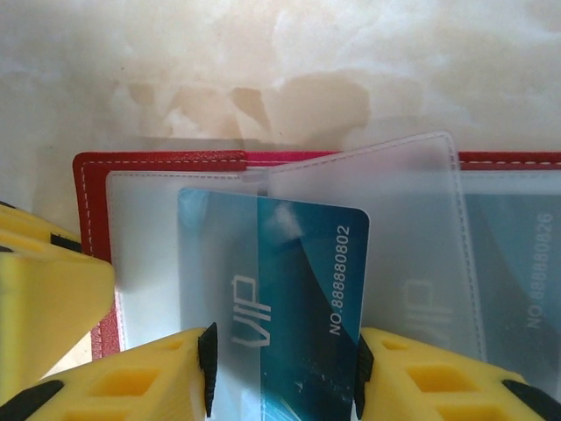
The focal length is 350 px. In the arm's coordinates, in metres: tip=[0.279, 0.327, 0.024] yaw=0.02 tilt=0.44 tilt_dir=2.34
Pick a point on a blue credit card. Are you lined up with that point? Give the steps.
Blue credit card: pixel (298, 281)
Spot straight below the gripper: (282, 344)
Gap right in the picture ≈ 0.005 m
Gap up in the picture ≈ 0.019 m
Picture right, in the arm's axes = (cos(yaw), sin(yaw)) = (cos(0.02), sin(0.02)) = (1.000, 0.020)
Picture up, in the arm's axes = (-sin(yaw), cos(yaw)) = (-0.020, 1.000)
Move = gap right × picture right + gap up × picture up = 0.005 × (1.000, 0.020) + 0.019 × (-0.020, 1.000) = (0.005, 0.019) m
New position = tip + move = (0.279, 0.327) + (0.005, 0.019) = (0.284, 0.346) m
Distance to move = √(0.005² + 0.019²) = 0.01965 m
Lined up (within 0.02 m)? 0.01965 < 0.02, so yes
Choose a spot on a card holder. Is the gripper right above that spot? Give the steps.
Card holder: pixel (159, 160)
Spot straight below the gripper: (282, 344)
Gap right in the picture ≈ -0.044 m
Gap up in the picture ≈ 0.050 m
Picture right, in the arm's axes = (cos(yaw), sin(yaw)) = (cos(0.02), sin(0.02)) = (1.000, 0.020)
Picture up, in the arm's axes = (-sin(yaw), cos(yaw)) = (-0.020, 1.000)
Move = gap right × picture right + gap up × picture up = -0.044 × (1.000, 0.020) + 0.050 × (-0.020, 1.000) = (-0.045, 0.049) m
New position = tip + move = (0.279, 0.327) + (-0.045, 0.049) = (0.234, 0.376) m
Distance to move = √((-0.045)² + 0.049²) = 0.067 m
Lined up (within 0.02 m)? 0.067 ≥ 0.02, so no
